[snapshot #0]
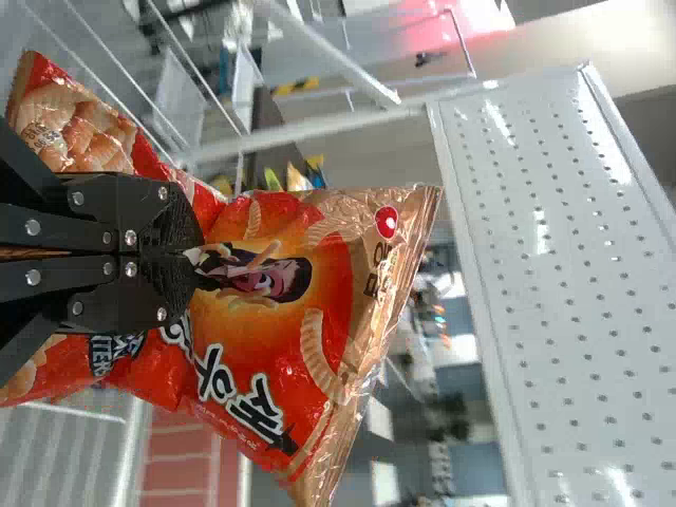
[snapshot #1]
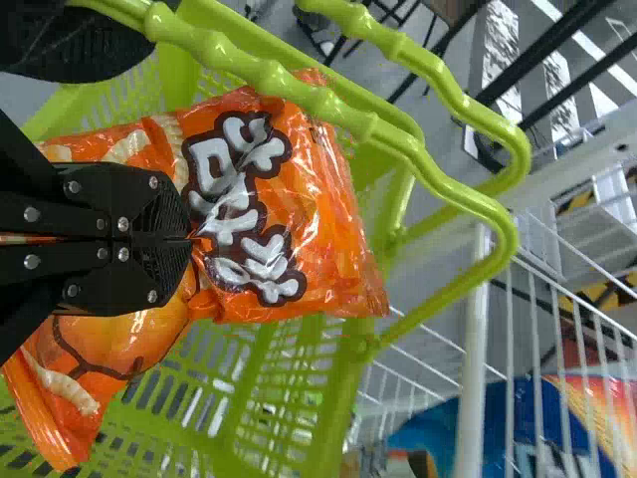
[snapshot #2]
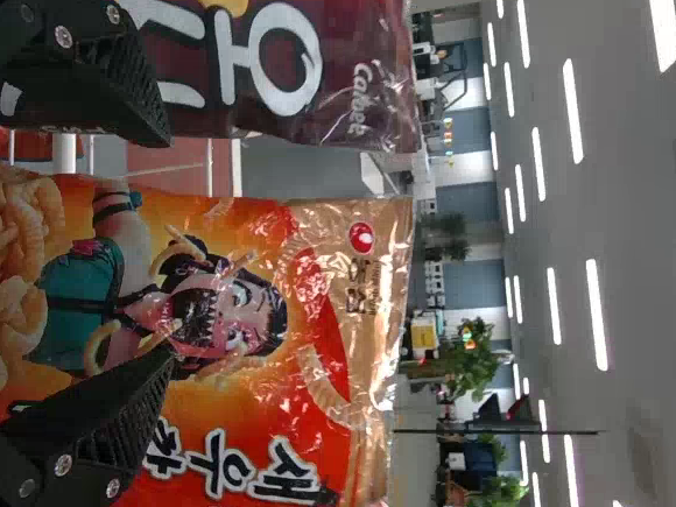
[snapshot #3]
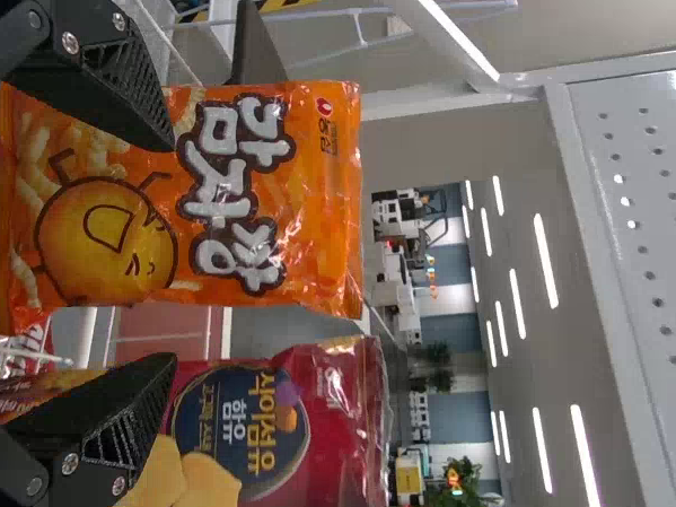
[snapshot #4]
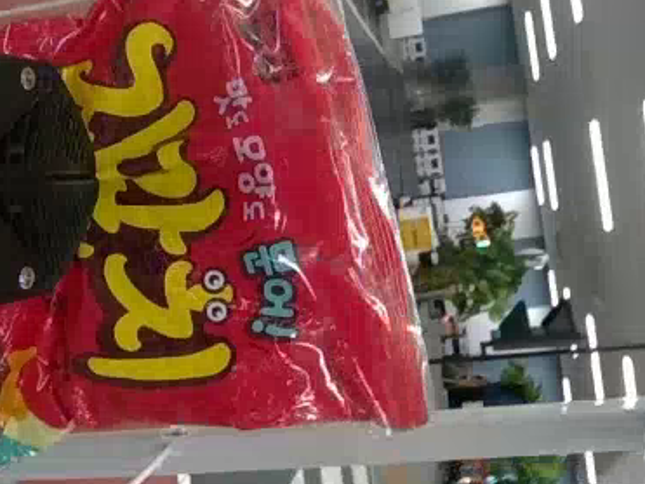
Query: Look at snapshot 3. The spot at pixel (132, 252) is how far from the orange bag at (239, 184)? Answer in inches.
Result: 2.9 inches
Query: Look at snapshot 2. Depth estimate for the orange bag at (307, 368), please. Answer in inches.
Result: 7.8 inches
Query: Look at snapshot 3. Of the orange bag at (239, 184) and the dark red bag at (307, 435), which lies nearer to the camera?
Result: The dark red bag
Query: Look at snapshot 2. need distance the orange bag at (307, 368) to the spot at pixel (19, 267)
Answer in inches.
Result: 4.9 inches
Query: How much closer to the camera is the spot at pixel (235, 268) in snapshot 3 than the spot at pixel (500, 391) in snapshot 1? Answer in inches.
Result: 2.3 inches
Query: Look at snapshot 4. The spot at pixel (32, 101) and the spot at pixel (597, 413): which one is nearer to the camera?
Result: The spot at pixel (32, 101)
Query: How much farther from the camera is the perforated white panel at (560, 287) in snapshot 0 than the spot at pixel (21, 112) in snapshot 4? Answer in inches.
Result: 9.0 inches
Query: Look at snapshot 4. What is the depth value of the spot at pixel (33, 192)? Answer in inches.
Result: 5.4 inches
